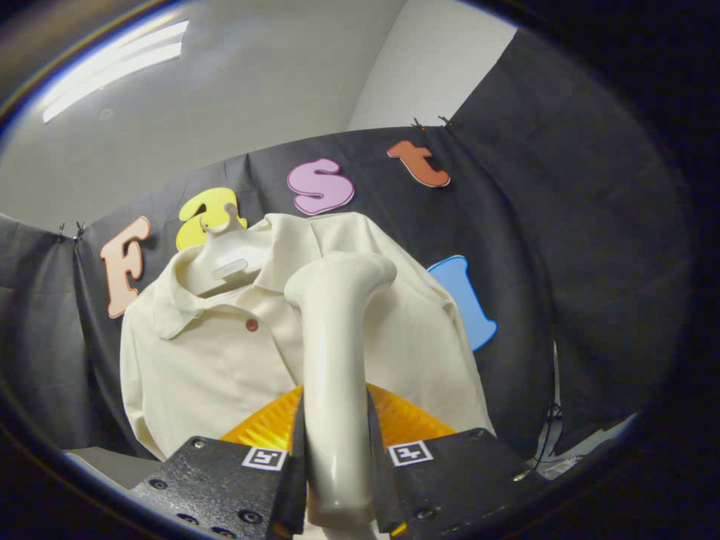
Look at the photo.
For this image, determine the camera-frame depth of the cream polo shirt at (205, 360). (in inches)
Roughly 8.0 inches.

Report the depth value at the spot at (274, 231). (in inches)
Roughly 10.7 inches.

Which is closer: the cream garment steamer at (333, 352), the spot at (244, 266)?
The cream garment steamer at (333, 352).

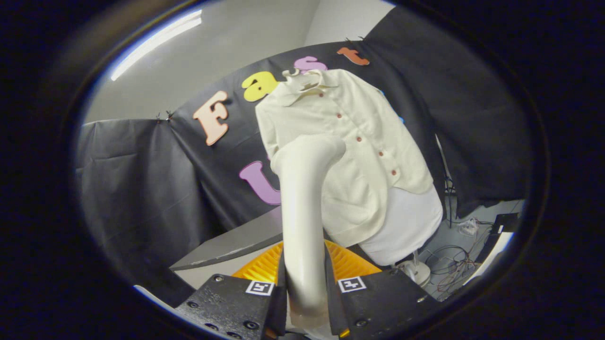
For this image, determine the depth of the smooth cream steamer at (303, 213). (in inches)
Roughly 4.8 inches.

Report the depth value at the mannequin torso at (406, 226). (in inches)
Roughly 14.7 inches.

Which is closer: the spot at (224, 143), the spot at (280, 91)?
The spot at (280, 91).

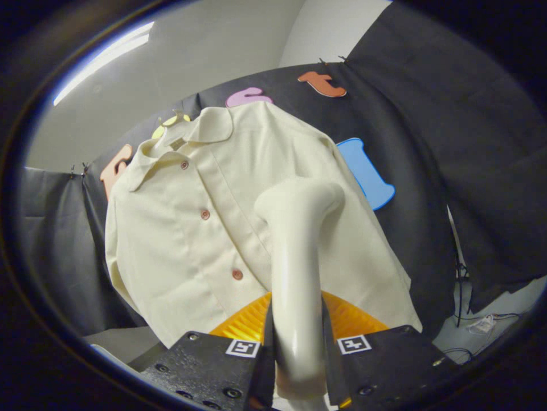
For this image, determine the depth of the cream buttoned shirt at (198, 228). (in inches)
Roughly 9.1 inches.

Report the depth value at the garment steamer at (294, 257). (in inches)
Roughly 4.6 inches.

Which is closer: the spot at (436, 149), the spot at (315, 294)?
The spot at (315, 294).

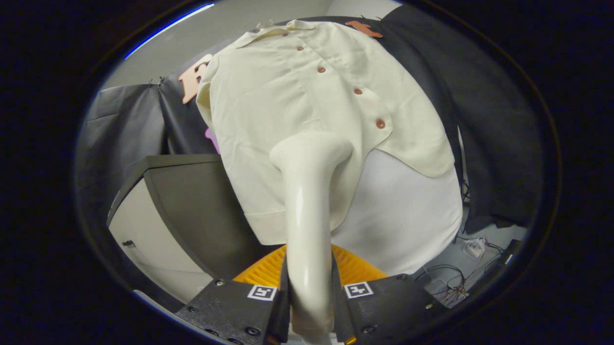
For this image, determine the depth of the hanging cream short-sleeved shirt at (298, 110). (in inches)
Roughly 9.0 inches.

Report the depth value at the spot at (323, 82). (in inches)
Roughly 8.8 inches.

